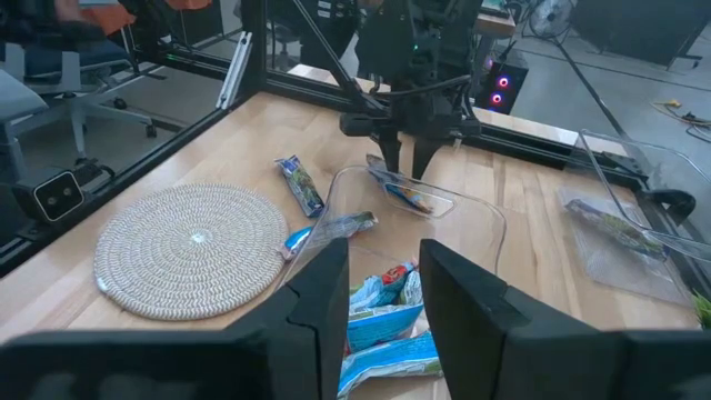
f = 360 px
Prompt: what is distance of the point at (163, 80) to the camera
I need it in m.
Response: 2.539 m

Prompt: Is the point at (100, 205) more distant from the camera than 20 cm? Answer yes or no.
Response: Yes

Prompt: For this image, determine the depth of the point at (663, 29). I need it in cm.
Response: 378.7 cm

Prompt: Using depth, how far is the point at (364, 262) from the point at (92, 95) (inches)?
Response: 86.2 in

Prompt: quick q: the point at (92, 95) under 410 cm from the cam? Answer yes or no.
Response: Yes

